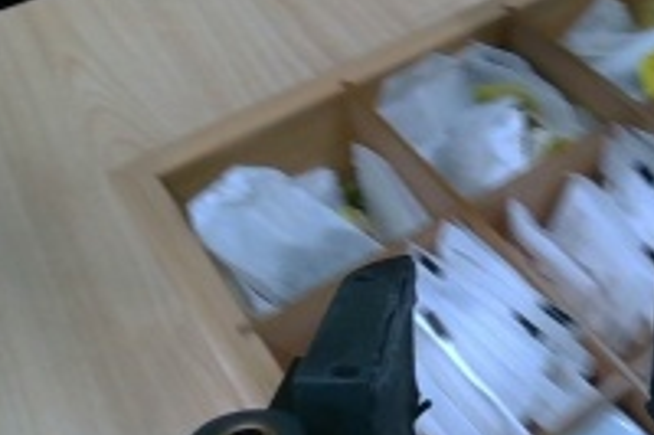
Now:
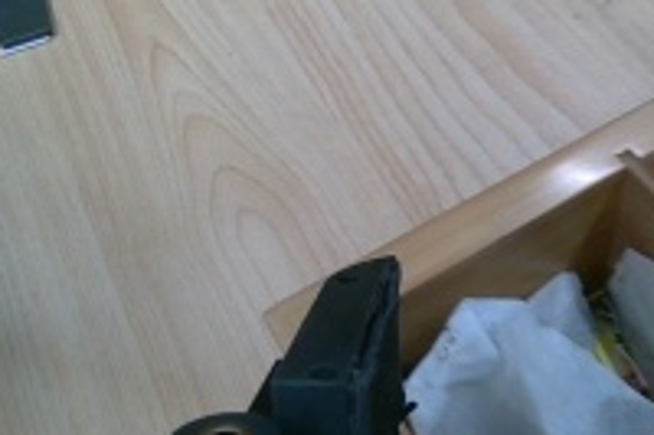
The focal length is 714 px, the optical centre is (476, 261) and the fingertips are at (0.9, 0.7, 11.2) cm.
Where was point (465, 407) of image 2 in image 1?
[227, 217]
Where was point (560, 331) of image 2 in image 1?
[307, 192]
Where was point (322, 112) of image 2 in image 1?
[192, 101]
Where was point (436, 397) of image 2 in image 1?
[209, 211]
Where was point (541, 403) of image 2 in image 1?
[282, 222]
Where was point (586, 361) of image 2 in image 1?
[320, 206]
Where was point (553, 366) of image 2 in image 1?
[294, 205]
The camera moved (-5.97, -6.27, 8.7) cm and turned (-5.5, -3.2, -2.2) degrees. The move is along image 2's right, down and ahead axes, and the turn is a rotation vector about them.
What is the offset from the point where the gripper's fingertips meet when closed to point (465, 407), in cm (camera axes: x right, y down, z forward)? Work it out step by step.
In image 1: (227, 217)
Lens distortion: small
With the camera's turn undone = (227, 217) rotated by (5.5, 3.2, 2.2) degrees = (272, 140)
Disparity in y = 140 - 407 = -267 px
Pixels from centre = 140 - 261 = -121 px
Depth = (focal length * move down - pixels from centre * move ahead) / disparity = (714 * (-6.27) - (-121) * 8.7) / (-267) = (-4476.78 - (-1052.7)) / (-267) = -3424.08 / (-267) = 12.8 cm
Right of the camera = (x - centre x) * depth / focal length = (465 - 476) * 12.8 / 714 = -0.2 cm
Down from the camera = (y - centre y) * depth / focal length = (407 - 261) * 12.8 / 714 = 2.6 cm
From the fingertips = (right, down, depth) - fingertips = (-0.2, 2.6, 12.8) - (0.9, 0.7, 11.2) = (-1.1, 1.9, 1.6) cm
Would closing now pinch that exact spot? no
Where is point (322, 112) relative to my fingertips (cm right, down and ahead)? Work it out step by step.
In image 1: (192, 101)
Lens distortion: small
With the camera's turn undone = (192, 101) rotated by (5.5, 3.2, 2.2) degrees = (238, 21)
Disparity in y = 21 - 112 = -91 px
Pixels from centre = 21 - 261 = -240 px
Depth = (focal length * move down - pixels from centre * move ahead) / disparity = (714 * (-6.27) - (-240) * 8.7) / (-91) = (-4476.78 - (-2088)) / (-91) = -2388.78 / (-91) = 26.3 cm
Right of the camera = (x - centre x) * depth / focal length = (322 - 476) * 26.3 / 714 = -5.7 cm
Down from the camera = (y - centre y) * depth / focal length = (112 - 261) * 26.3 / 714 = -5.5 cm
From the fingertips = (right, down, depth) - fingertips = (-5.7, -5.5, 26.3) - (0.9, 0.7, 11.2) = (-6.6, -6.2, 15.1) cm
Would closing now pinch that exact spot? no
